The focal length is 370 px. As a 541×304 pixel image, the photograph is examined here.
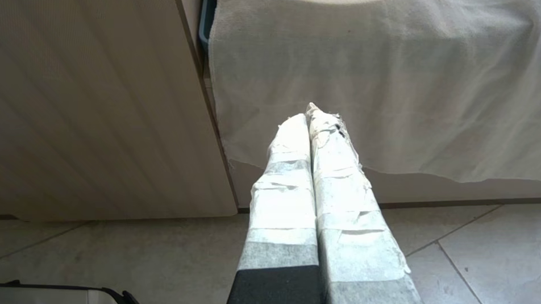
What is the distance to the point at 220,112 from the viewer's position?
1.383ft

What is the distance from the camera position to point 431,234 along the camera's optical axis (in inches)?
27.42

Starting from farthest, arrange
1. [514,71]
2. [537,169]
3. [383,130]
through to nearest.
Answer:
[537,169] > [383,130] > [514,71]

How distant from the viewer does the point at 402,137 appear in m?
0.462

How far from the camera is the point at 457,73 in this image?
0.369m

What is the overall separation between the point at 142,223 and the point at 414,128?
0.553m

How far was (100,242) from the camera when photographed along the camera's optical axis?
2.375 feet

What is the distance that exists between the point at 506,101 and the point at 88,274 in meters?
0.735

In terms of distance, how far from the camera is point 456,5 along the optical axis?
0.349 m

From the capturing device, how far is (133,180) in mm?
556

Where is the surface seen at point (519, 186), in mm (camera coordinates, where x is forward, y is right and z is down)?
(623, 435, 61)

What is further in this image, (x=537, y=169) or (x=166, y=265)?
(x=166, y=265)

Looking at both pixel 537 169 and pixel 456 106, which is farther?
pixel 537 169

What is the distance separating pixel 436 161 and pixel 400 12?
0.260 m

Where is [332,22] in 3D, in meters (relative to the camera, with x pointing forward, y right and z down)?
(0.330, 0.056, -0.119)

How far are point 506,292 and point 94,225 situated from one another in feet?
2.594

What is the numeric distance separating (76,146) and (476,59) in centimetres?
47.8

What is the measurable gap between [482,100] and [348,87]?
6.22 inches

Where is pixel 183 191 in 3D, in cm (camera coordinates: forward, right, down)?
(59.5, -14.1, 6.5)

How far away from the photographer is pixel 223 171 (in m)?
0.533

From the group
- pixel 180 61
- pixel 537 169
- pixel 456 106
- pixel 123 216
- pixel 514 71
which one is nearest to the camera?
pixel 180 61

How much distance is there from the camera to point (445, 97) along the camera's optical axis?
1.307 ft

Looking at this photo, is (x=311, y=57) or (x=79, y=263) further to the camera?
(x=79, y=263)
